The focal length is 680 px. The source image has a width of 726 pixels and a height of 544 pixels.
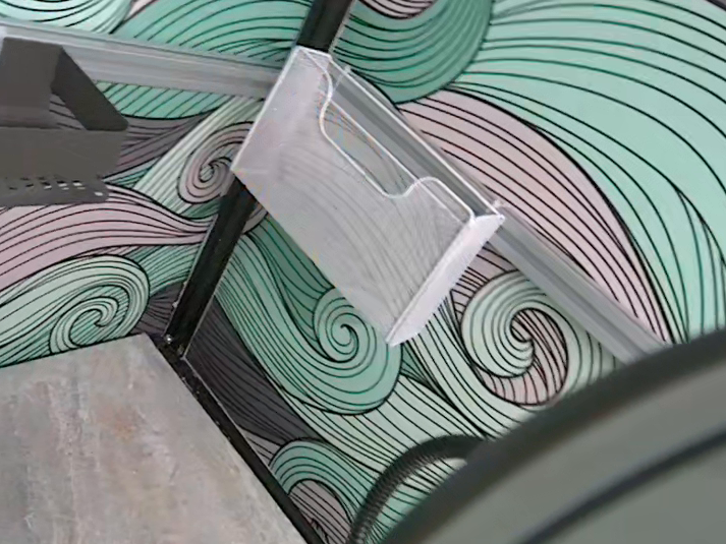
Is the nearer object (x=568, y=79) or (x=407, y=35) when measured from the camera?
(x=568, y=79)

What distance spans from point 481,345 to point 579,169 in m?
0.190

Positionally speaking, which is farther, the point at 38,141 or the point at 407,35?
the point at 407,35

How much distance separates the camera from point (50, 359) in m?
0.805

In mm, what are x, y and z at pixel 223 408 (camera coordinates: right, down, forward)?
(-206, 185, 955)

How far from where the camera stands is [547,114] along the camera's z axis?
694mm

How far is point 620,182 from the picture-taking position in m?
0.663

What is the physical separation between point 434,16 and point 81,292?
0.503 m

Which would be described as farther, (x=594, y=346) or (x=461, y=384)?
(x=461, y=384)

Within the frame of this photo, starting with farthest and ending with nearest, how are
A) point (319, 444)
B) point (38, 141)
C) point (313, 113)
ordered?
point (319, 444) → point (313, 113) → point (38, 141)

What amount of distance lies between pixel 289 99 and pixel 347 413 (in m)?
0.361

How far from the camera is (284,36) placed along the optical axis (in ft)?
2.577

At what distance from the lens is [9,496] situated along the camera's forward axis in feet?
2.102

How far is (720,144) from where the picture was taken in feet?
2.037

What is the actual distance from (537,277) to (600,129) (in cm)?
13.4

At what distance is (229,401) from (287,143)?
0.390 meters

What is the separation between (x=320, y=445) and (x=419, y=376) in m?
0.180

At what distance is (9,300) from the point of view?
0.730 m

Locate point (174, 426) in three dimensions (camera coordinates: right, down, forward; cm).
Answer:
(-24.3, 18.5, 83.3)

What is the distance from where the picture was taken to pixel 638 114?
2.136 ft

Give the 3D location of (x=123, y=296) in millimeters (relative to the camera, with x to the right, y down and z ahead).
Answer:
(-324, 32, 877)

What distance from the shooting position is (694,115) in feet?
2.064

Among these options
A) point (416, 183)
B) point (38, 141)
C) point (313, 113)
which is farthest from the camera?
point (313, 113)
